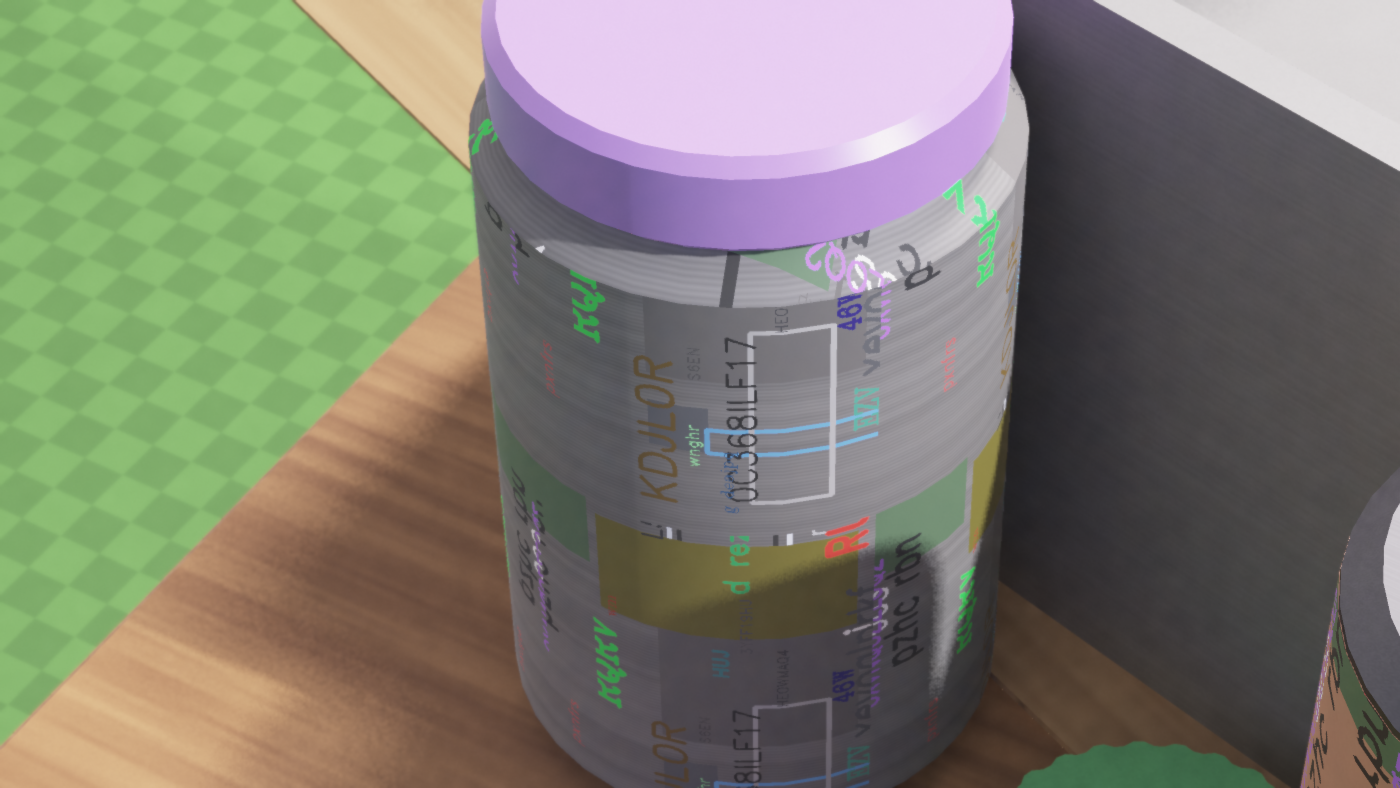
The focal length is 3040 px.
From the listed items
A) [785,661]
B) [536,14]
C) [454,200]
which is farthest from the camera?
[454,200]

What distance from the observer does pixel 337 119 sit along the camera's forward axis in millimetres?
2078

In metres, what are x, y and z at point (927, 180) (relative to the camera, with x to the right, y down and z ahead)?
(0.028, -0.026, 0.375)

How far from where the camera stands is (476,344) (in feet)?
1.741

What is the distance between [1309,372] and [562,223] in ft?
0.336

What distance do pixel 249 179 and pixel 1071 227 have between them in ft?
5.413

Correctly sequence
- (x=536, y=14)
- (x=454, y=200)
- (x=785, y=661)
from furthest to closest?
(x=454, y=200)
(x=785, y=661)
(x=536, y=14)

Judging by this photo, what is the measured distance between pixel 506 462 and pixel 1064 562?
9.5 cm

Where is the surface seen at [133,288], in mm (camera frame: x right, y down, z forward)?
(-365, -68, 1955)

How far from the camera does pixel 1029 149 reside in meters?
0.425

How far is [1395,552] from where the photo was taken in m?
0.321

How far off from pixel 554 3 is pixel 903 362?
6.4 centimetres

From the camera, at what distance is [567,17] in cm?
38.5

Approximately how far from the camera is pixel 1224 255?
40.5cm

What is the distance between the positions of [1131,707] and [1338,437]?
2.99 inches

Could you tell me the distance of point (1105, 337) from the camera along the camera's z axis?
1.420 feet

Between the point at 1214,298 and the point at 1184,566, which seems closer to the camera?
the point at 1214,298

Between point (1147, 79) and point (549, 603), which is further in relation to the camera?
point (549, 603)

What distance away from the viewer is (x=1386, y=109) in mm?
568

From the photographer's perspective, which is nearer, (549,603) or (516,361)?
(516,361)

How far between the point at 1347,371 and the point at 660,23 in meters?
0.101

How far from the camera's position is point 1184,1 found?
594 mm

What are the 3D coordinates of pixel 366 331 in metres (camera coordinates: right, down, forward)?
(-0.211, -0.040, 1.920)
